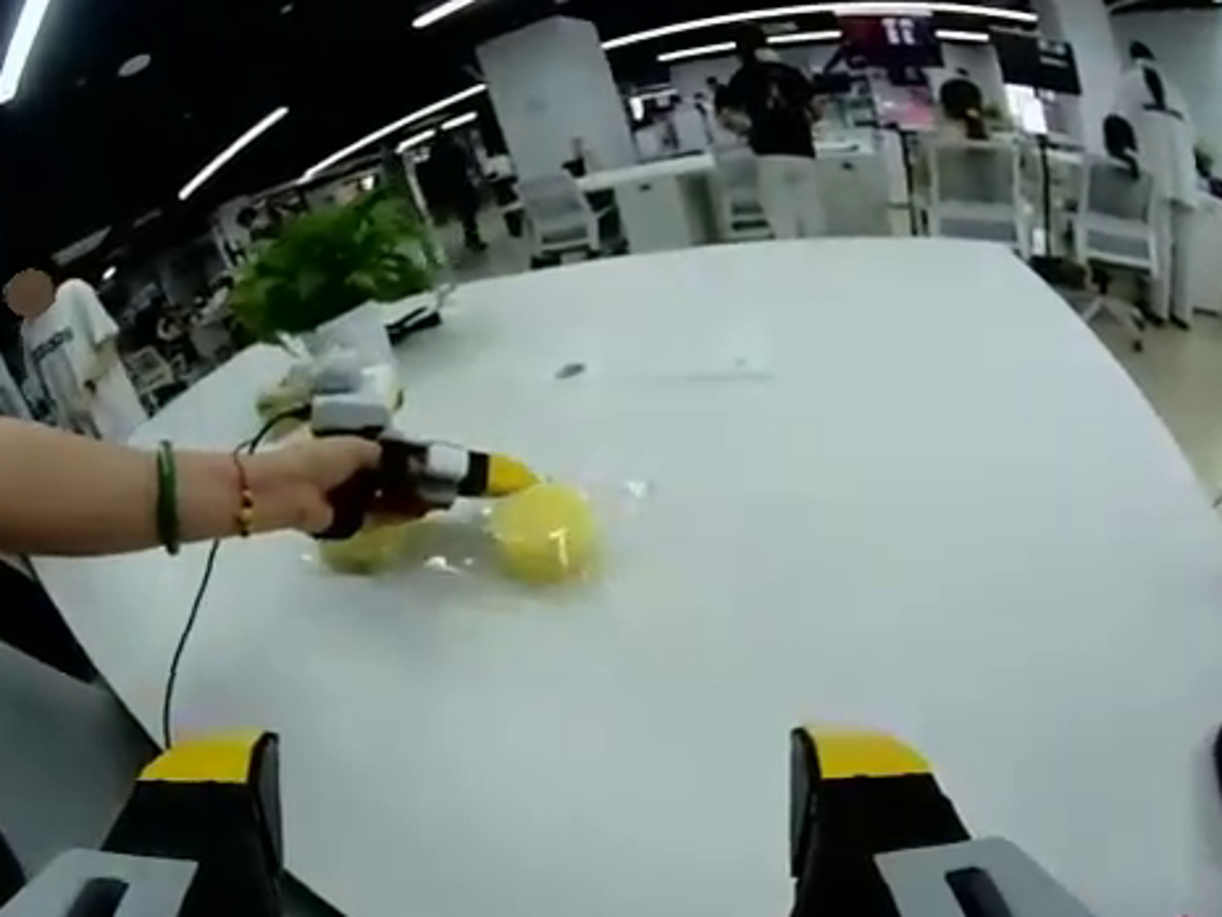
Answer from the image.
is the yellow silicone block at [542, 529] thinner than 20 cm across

yes

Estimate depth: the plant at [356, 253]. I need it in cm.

83

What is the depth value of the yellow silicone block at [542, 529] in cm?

38

